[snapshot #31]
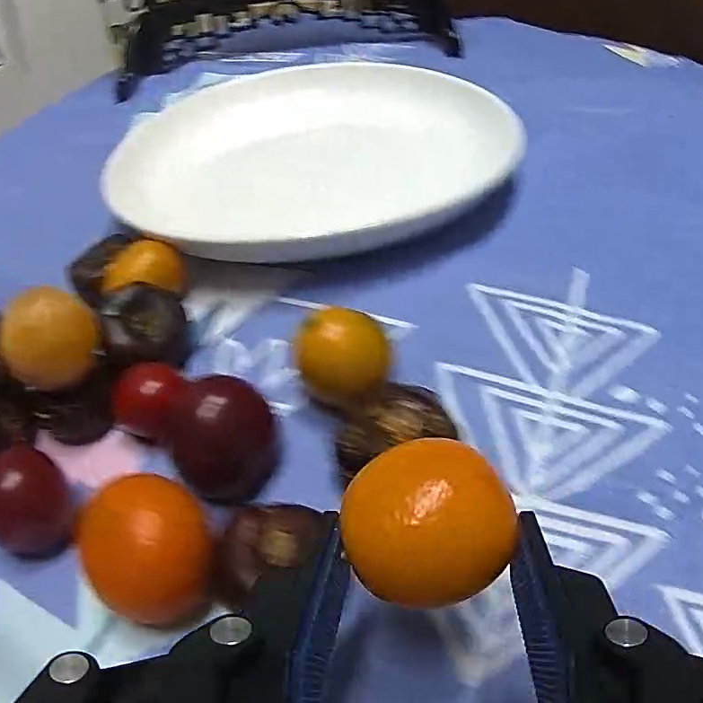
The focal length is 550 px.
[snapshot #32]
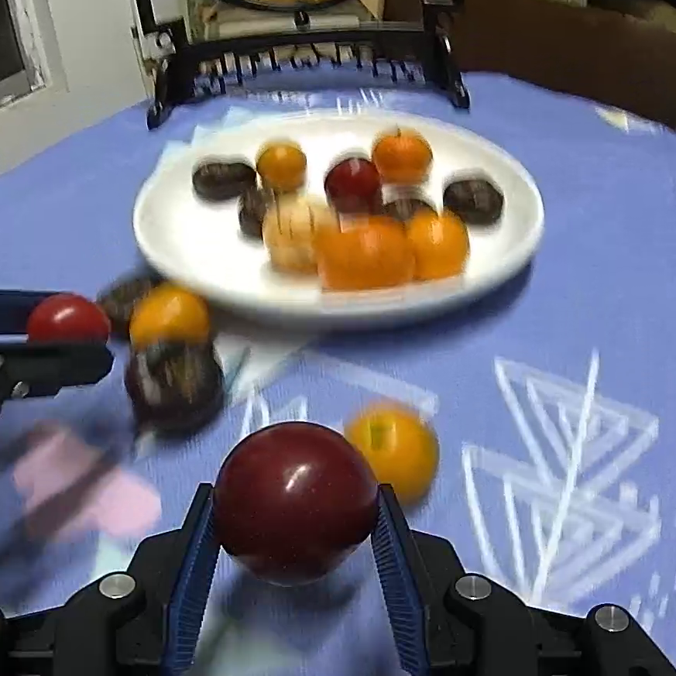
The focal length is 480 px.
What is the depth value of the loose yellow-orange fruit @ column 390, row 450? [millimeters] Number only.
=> 149
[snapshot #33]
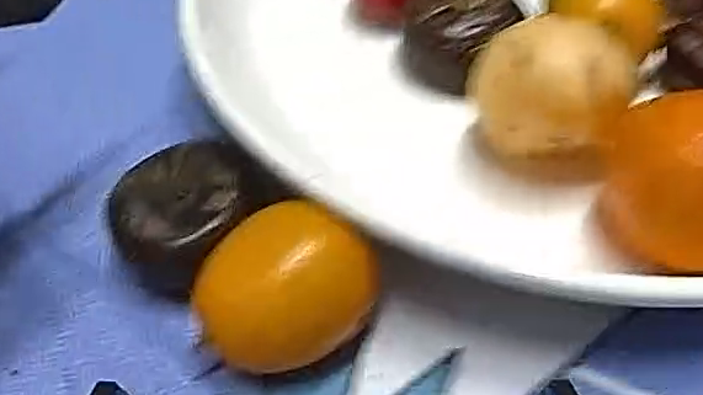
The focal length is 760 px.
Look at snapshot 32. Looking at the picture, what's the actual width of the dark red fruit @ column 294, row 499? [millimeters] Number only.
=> 38
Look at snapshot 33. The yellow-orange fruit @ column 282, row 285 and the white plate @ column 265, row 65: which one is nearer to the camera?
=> yellow-orange fruit
